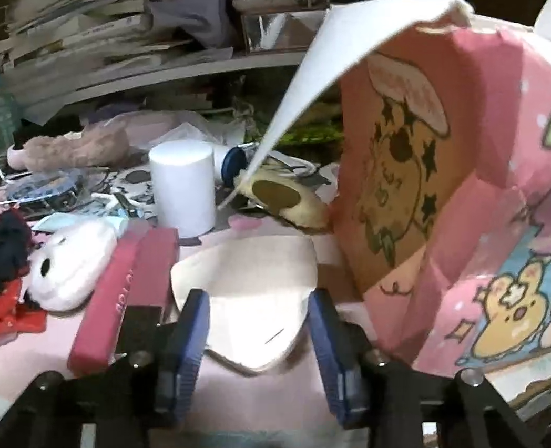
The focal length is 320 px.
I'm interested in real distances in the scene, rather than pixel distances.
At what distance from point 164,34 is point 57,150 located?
21.1 cm

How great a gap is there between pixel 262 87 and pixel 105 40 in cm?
21.2

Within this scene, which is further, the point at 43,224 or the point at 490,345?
the point at 43,224

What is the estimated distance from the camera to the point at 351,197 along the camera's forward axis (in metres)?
0.177

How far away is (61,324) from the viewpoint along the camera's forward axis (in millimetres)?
127

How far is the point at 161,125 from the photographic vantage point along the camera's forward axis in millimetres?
316

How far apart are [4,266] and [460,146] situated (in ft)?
0.691

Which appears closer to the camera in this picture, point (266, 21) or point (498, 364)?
point (498, 364)

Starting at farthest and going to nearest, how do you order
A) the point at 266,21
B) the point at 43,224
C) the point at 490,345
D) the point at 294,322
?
the point at 266,21 > the point at 43,224 > the point at 294,322 > the point at 490,345

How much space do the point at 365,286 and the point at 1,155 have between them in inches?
16.50

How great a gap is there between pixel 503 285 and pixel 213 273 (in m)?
0.118

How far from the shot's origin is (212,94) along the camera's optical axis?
388mm

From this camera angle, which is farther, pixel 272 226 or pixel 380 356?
pixel 272 226

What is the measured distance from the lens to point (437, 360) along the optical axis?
96 mm

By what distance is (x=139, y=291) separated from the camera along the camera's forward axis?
5.16 inches

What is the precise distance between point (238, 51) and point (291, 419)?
0.343m

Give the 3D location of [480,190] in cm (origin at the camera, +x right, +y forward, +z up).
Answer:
(4.9, 6.6, 0.8)

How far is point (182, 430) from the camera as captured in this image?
0.097 metres

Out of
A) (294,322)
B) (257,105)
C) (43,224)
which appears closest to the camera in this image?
(294,322)

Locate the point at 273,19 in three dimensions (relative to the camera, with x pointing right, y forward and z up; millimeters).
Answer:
(1, 289, 214)

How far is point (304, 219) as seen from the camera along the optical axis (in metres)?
0.192

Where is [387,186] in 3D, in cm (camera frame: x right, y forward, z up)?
(4.7, 12.8, 1.5)

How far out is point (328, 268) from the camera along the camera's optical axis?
0.581ft
